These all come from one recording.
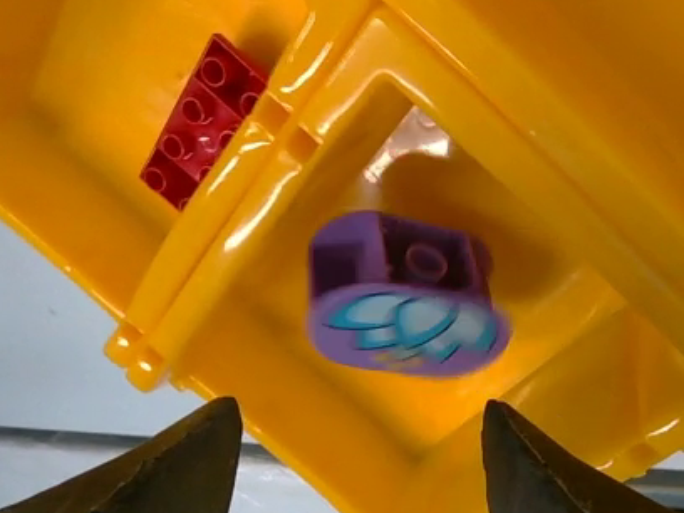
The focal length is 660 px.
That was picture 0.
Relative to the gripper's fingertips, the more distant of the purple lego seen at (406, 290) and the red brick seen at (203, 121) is the red brick.
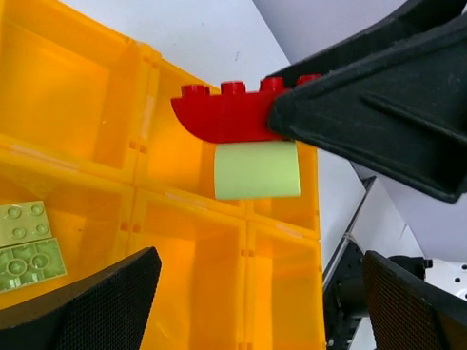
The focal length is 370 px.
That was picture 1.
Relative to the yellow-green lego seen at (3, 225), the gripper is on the right.
